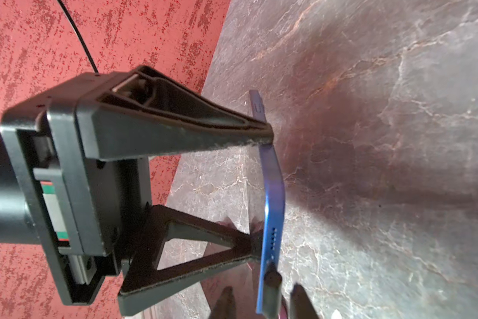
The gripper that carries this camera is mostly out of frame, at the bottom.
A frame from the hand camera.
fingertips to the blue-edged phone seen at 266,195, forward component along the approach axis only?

That'd be 22 millimetres.

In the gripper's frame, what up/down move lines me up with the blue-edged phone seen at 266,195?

Go 29 millimetres up.

